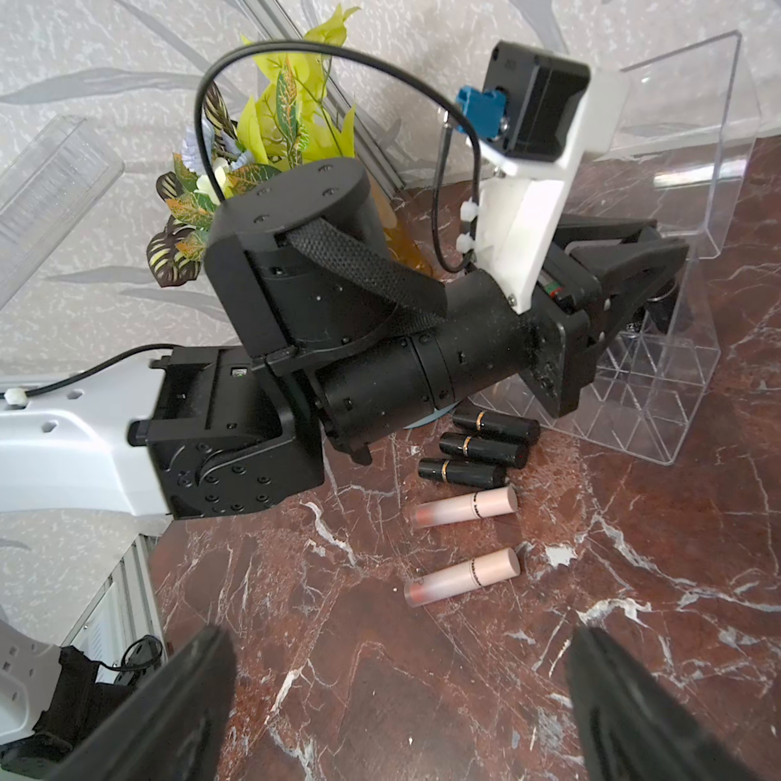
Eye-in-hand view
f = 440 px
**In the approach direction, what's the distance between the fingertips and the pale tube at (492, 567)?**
6.5 in

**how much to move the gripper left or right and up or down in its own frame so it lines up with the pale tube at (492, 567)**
2.6 in right and 6.1 in down

